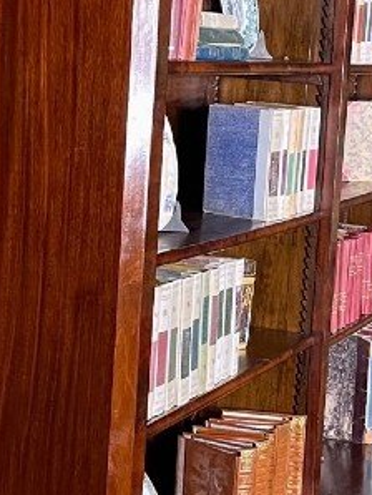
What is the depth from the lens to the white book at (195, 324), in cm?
268.0
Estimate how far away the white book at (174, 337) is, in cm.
258.0
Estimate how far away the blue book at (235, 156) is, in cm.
289.6
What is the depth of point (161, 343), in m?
2.531
